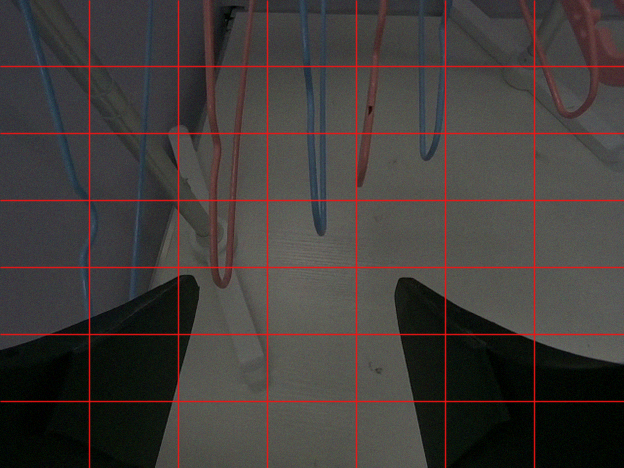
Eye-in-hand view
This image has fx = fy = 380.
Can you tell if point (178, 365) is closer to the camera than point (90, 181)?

Yes

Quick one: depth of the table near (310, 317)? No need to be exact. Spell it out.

Forty-six centimetres

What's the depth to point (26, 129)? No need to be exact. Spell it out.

Thirty-two centimetres

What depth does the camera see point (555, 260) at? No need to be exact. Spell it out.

Forty-five centimetres

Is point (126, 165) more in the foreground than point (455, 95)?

Yes

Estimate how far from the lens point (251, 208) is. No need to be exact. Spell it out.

Fifty-two centimetres

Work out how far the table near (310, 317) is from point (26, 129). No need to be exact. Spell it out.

Thirty-four centimetres

